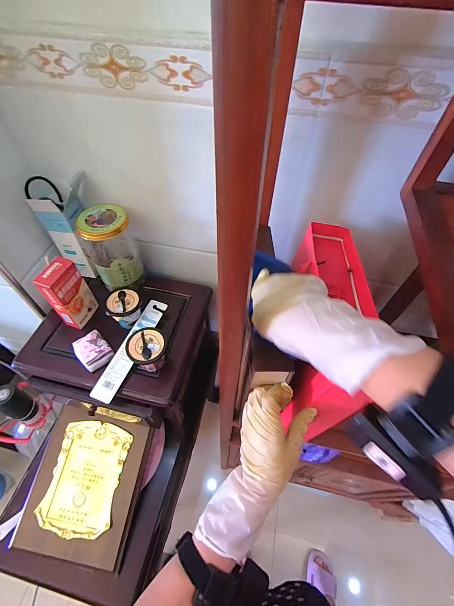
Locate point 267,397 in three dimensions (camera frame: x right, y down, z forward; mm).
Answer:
(48, 114, 338)

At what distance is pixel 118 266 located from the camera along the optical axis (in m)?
0.595

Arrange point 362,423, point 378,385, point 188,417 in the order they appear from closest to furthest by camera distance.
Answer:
point 378,385 < point 362,423 < point 188,417

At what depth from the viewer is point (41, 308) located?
2.148 ft

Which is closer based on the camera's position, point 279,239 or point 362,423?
point 362,423

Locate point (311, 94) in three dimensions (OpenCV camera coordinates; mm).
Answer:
(115, -283, 383)

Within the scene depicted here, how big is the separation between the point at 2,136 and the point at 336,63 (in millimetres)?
566

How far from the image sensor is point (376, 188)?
464 millimetres

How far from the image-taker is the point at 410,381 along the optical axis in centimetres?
18.3

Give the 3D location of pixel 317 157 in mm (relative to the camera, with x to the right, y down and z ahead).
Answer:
(143, -229, 445)

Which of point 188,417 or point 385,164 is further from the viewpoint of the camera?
point 188,417

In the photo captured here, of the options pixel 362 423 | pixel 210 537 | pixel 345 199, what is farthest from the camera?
pixel 345 199

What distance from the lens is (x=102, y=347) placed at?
1.829 feet

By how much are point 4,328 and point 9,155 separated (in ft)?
2.759

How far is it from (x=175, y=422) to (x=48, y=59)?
2.460 feet

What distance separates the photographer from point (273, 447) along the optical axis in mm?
329

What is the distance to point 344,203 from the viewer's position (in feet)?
1.606

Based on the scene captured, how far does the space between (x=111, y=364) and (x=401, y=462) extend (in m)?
0.492

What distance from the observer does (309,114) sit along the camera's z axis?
40.1 cm

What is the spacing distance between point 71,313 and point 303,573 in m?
1.149

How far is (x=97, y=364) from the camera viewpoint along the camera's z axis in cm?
55.2

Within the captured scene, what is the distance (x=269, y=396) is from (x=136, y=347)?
11.08 inches
